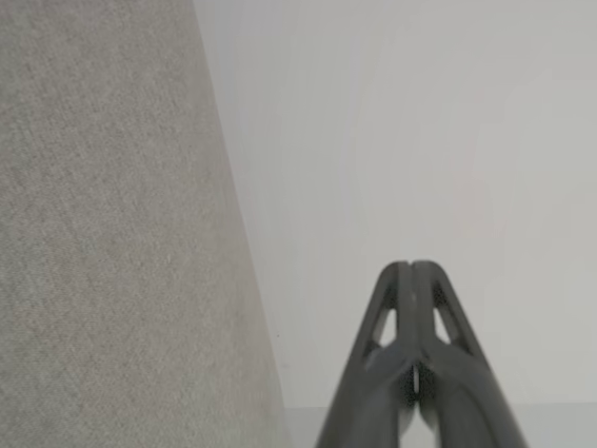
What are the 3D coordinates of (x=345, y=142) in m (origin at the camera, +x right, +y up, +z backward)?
(0.055, 0.097, -0.610)

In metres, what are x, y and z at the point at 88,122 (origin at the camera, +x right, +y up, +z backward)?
(-0.089, 0.045, -0.246)

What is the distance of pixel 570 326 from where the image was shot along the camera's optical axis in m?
0.676

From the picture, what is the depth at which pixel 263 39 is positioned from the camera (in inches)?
21.82

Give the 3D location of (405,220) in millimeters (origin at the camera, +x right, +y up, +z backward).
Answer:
(137, 5, -655)

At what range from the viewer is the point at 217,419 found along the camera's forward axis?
1.172 ft

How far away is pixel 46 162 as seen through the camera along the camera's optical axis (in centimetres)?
22.2

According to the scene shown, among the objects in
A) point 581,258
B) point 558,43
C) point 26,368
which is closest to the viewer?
point 26,368

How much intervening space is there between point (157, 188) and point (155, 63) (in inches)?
2.71

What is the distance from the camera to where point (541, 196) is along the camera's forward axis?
57.7 centimetres

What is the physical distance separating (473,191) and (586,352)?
323 mm

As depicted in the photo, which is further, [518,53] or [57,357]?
[518,53]

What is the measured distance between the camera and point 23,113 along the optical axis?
21.2 cm

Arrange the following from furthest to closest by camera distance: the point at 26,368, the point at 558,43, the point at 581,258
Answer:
1. the point at 581,258
2. the point at 558,43
3. the point at 26,368

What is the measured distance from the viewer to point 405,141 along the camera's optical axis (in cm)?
58.9

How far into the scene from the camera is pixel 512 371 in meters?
0.759

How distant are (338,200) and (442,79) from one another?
0.207m

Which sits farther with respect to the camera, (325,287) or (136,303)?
(325,287)

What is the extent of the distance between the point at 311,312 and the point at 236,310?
0.405 m

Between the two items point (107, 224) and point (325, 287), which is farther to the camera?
point (325, 287)

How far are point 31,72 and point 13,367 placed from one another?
0.353 ft

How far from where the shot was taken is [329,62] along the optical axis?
55.4 cm

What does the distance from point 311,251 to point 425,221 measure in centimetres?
16.5
